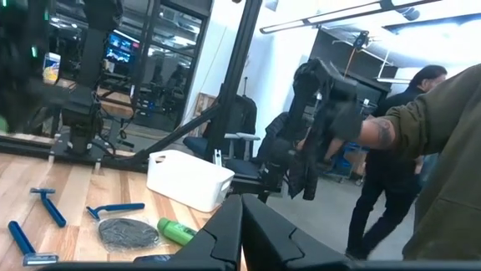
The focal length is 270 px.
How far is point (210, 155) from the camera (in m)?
0.817
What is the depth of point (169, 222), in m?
0.493
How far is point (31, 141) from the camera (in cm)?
70.3
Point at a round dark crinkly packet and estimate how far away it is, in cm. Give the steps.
Position in the image: (126, 233)
Endpoints: (99, 233), (158, 233)
Size in the image = 158 - 99 = 59 px
Physical size ≈ 9.6 cm
Distance = focal length · physical size / size in the image = 270 · 9.6 / 59 = 43.9 cm
